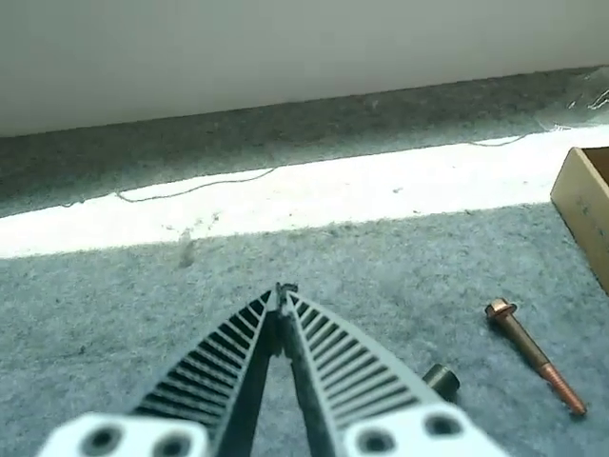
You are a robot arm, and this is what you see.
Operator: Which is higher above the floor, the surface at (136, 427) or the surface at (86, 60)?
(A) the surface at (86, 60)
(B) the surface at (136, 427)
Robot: B
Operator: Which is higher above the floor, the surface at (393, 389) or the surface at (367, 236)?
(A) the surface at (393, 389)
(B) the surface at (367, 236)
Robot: A
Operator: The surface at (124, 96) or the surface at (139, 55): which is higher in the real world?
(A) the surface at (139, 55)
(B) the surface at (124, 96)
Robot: A
